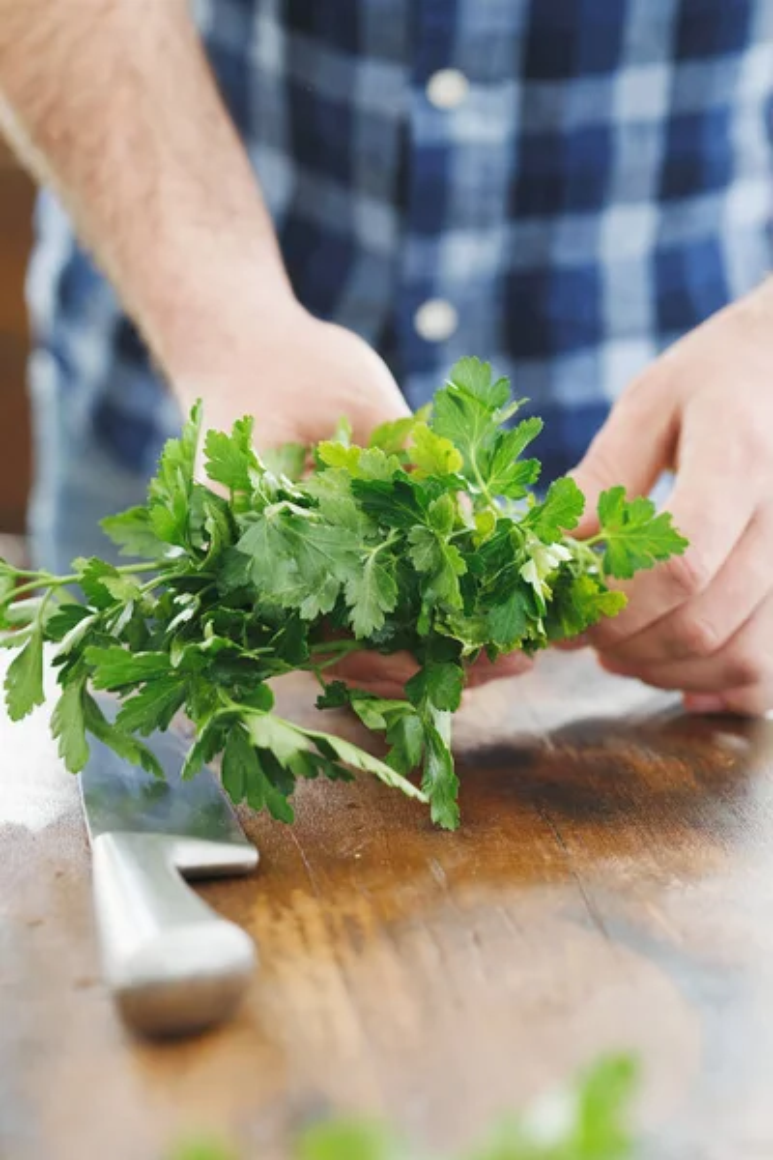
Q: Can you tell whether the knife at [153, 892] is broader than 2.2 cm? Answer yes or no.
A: Yes
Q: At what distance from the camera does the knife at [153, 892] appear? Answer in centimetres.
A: 56.7 cm
